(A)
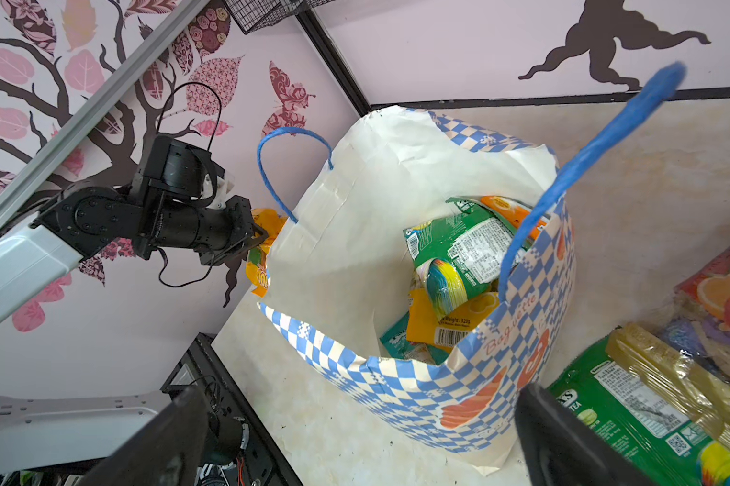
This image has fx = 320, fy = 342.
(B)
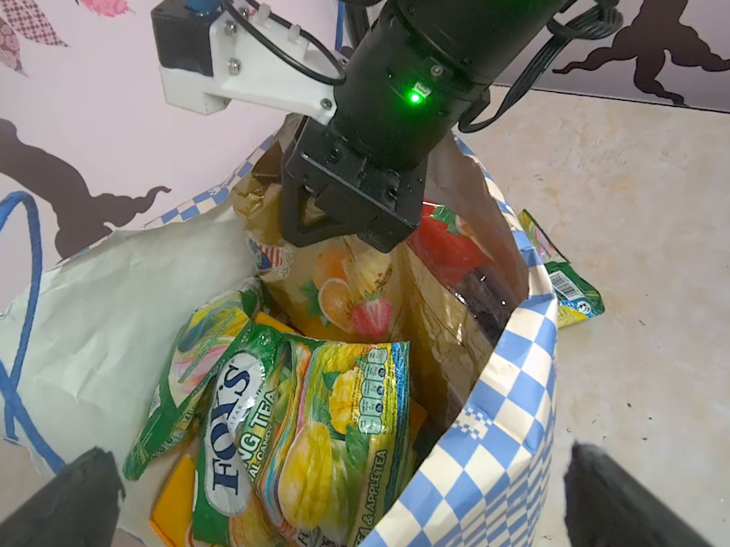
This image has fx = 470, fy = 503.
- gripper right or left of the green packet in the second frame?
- Right
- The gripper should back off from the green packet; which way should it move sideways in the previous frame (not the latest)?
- Left
